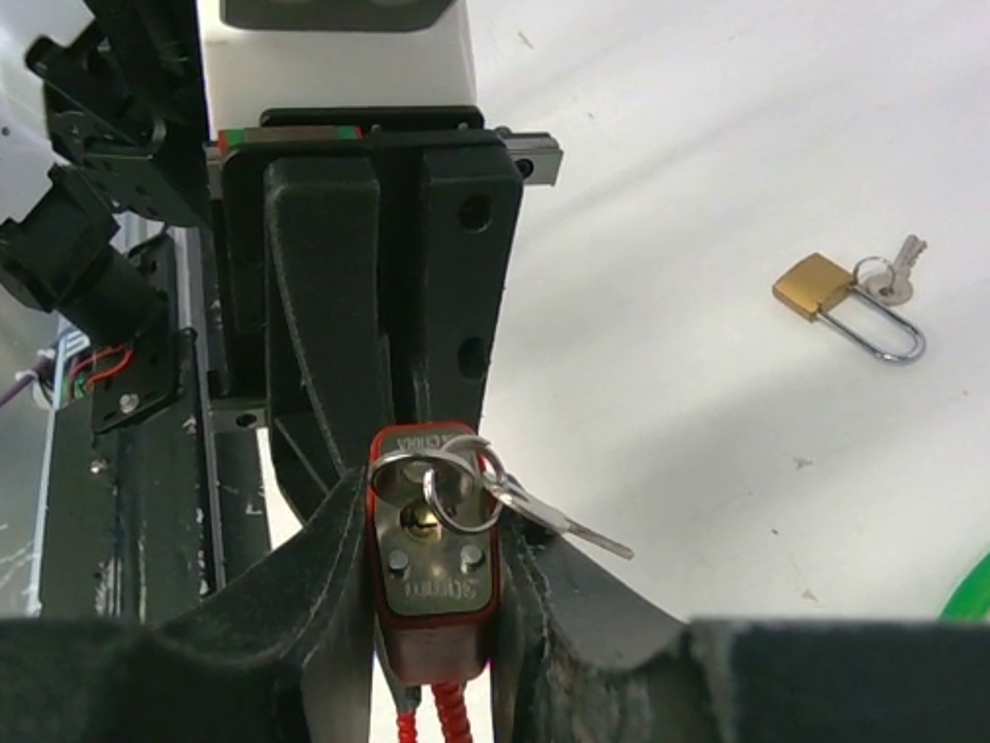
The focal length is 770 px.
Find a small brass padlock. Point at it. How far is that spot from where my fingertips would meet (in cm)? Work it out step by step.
Where the fingertips would meet: pixel (434, 491), depth ≈ 14.9 cm
Small brass padlock: pixel (816, 283), depth ≈ 37.7 cm
Ahead = object depth - fingertip depth = 37.7 - 14.9 = 22.8 cm
Right of the fingertips ≈ 18.7 cm
Down from the fingertips ≈ -7.4 cm
Straight-line distance = √(ahead² + right² + down²) = √(22.8² + 18.7² + (-7.4)²) = 30.4 cm
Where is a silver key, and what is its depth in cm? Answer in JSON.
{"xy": [891, 287], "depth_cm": 36.8}
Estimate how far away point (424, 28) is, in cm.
15.2
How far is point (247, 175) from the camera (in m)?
0.154
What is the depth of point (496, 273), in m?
0.167
